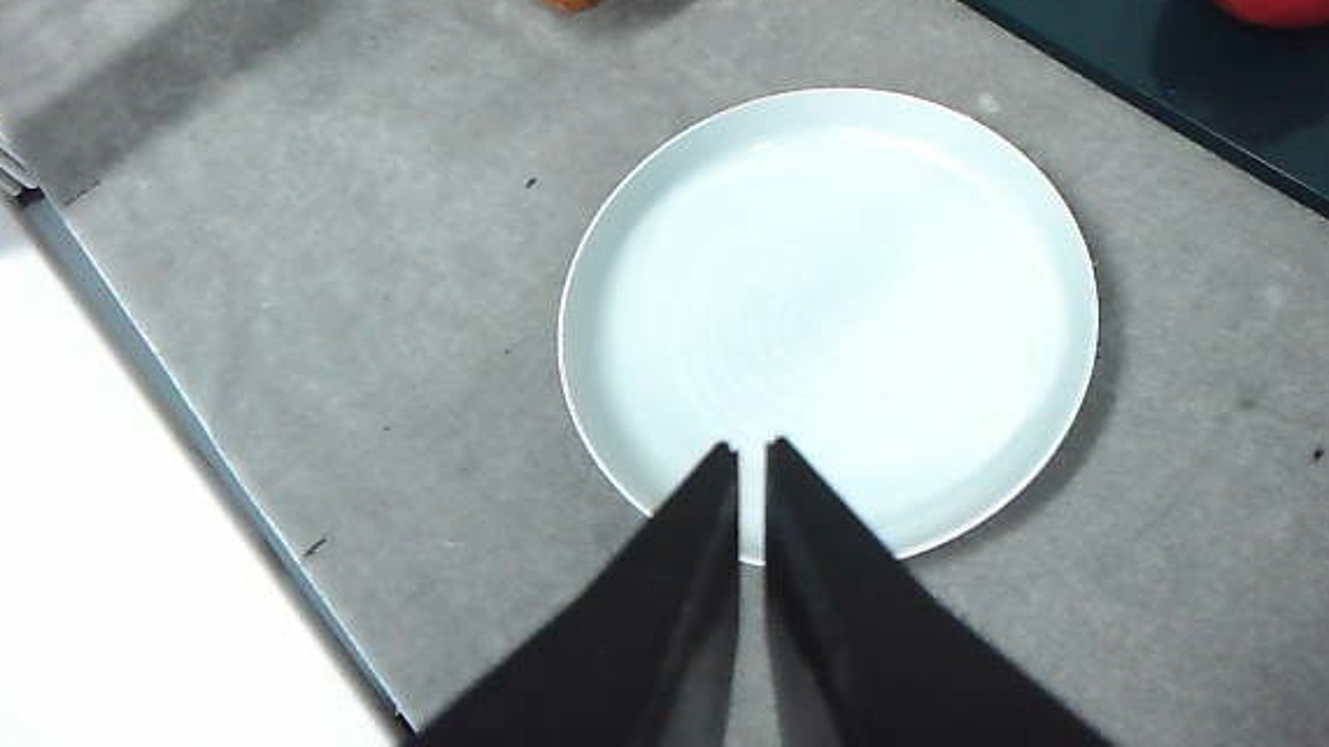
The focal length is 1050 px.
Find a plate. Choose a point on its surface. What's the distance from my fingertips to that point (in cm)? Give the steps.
Where the fingertips would meet: pixel (755, 475), depth ≈ 12.3 cm
Plate: pixel (846, 273), depth ≈ 38.2 cm
Ahead = object depth - fingertip depth = 38.2 - 12.3 = 25.9 cm
Right of the fingertips ≈ 3.5 cm
Down from the fingertips ≈ -1.1 cm
Distance = sqrt(ahead^2 + right^2 + down^2) = sqrt(25.9^2 + 3.5^2 + (-1.1)^2) = 26.2 cm
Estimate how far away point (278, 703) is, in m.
0.338
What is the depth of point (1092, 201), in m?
0.386
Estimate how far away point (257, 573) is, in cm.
36.3
